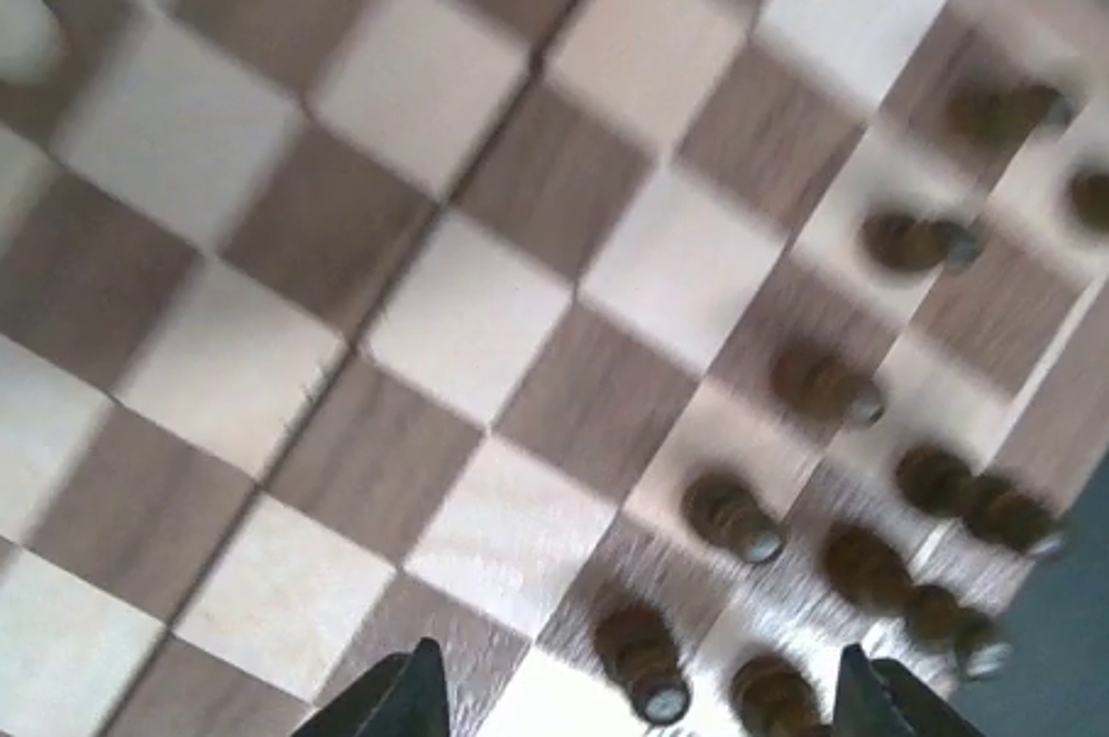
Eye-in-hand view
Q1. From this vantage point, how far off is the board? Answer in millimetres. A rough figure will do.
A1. 172

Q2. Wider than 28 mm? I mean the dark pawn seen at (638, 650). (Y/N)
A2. N

